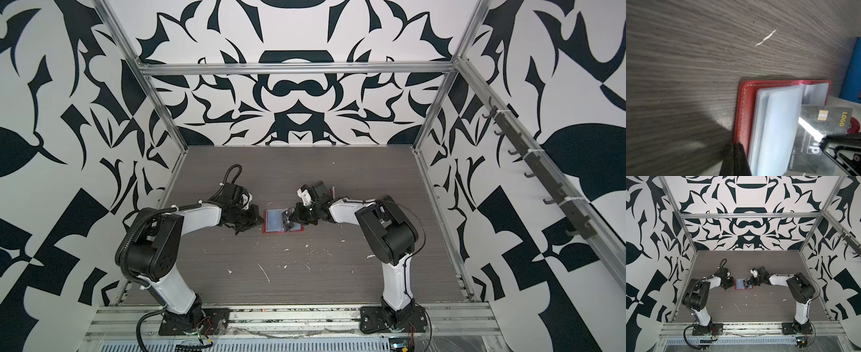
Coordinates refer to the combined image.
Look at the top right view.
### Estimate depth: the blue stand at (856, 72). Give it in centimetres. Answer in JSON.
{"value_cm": 22.7}

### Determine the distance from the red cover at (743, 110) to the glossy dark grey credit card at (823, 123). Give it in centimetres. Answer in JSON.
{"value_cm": 9.4}

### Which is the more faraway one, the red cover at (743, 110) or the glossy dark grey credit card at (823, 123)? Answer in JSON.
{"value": "glossy dark grey credit card"}

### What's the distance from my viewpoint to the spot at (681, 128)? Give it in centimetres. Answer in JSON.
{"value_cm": 6.6}

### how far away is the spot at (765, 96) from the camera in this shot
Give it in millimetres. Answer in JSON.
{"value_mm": 89}

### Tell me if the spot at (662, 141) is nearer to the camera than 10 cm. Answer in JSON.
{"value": true}

